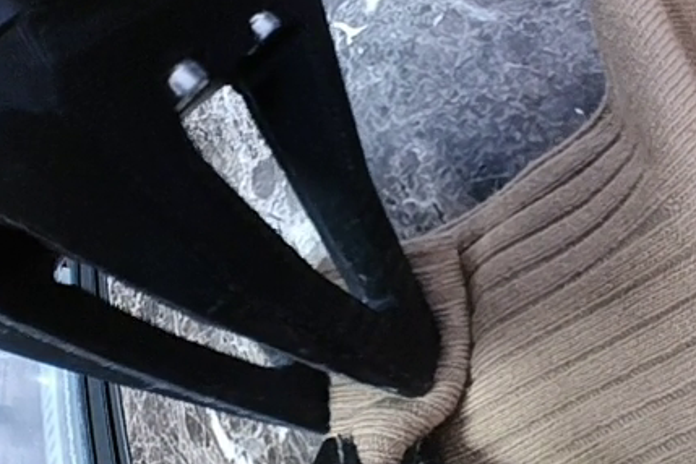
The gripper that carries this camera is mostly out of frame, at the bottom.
Determine if the tan sock located at (687, 286) is positioned left of the end effector. Return a boolean. -> false
Find the gripper-frame vertical offset from the pointing axis to the tan sock located at (687, 286). -> 4.4 cm up
